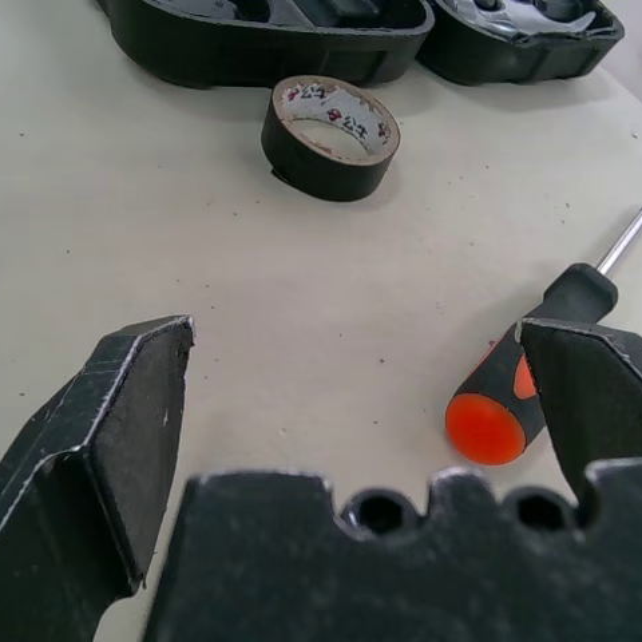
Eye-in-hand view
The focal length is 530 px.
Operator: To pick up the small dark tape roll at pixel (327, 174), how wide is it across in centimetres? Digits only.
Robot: 4.6
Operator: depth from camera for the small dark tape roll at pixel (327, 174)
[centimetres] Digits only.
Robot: 18.2
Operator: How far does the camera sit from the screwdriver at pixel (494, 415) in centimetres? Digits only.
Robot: 13.2
